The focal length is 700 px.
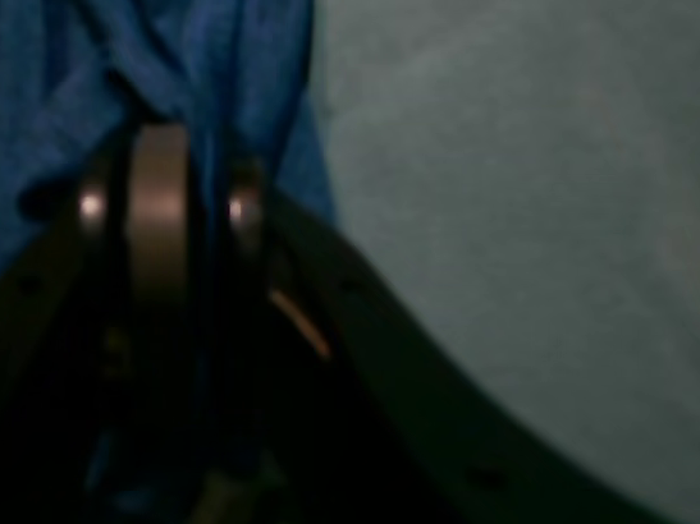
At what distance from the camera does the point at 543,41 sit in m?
0.123

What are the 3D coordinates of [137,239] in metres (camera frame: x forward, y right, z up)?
(0.089, -0.028, 0.003)

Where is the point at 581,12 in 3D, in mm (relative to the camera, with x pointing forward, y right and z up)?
(121, 36, 40)

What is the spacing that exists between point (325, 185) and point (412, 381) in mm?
68

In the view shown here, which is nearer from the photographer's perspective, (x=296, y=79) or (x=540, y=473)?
(x=540, y=473)

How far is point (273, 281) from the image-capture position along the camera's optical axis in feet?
0.310

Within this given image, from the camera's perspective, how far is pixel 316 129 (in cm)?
13.4

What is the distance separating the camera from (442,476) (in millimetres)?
62

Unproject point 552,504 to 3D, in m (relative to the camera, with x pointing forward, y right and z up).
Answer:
(0.061, 0.015, -0.019)

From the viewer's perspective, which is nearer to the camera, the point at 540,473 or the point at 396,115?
the point at 540,473

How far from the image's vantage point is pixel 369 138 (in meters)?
0.140

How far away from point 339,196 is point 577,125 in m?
0.044

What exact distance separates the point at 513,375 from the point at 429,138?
0.043 metres

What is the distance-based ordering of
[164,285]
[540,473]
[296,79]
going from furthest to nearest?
[296,79] > [164,285] > [540,473]

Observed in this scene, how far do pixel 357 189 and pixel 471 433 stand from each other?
8.0 centimetres

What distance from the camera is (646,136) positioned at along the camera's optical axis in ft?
0.377

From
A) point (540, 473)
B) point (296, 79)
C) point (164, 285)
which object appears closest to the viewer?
point (540, 473)

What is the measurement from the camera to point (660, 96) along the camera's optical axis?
11.4cm

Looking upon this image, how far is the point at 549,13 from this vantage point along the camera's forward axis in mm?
123

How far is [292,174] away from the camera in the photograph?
131mm

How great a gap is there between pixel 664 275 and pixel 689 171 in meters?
0.015
